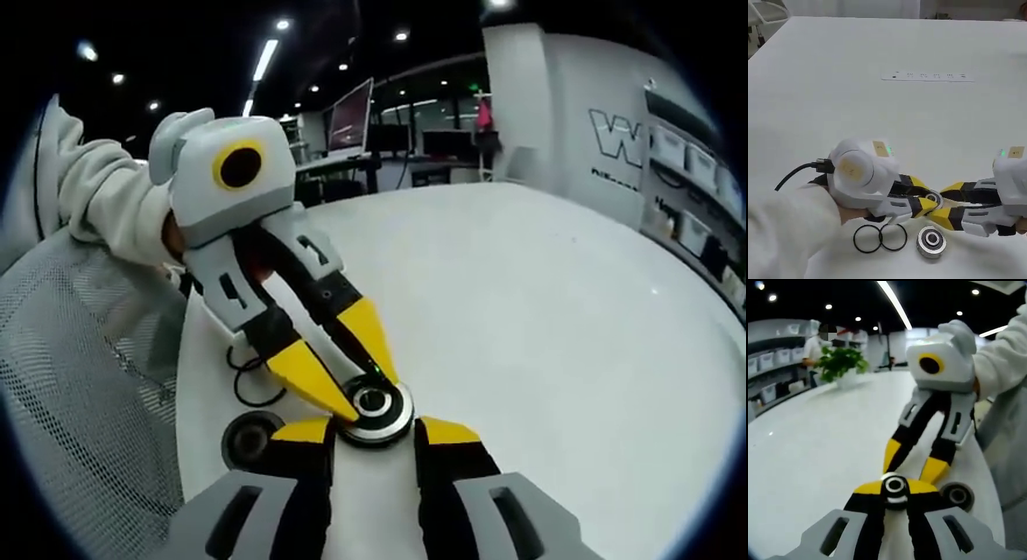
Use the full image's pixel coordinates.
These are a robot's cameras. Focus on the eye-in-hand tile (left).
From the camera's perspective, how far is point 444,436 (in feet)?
0.269

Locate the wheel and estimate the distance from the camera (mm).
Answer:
(377, 410), 112 mm

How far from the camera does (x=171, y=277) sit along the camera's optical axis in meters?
0.660

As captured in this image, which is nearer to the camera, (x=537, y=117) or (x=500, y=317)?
(x=500, y=317)

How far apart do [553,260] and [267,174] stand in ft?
1.132

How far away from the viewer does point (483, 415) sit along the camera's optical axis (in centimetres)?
12.1

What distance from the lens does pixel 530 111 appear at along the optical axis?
1426 mm

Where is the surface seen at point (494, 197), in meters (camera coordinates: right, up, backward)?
(0.332, 0.276, -0.595)

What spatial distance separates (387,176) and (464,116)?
190.7 centimetres

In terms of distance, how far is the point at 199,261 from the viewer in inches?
4.34

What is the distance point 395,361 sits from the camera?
163 mm

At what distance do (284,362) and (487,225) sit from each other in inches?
15.80

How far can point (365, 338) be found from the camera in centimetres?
12.1

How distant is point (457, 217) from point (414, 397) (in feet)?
1.238

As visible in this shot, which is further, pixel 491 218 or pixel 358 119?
pixel 358 119

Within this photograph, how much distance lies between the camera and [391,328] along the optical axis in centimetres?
19.1

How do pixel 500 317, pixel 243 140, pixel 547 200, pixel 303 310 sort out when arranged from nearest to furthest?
pixel 243 140, pixel 500 317, pixel 303 310, pixel 547 200

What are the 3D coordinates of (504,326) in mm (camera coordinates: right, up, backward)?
(105, -25, -183)
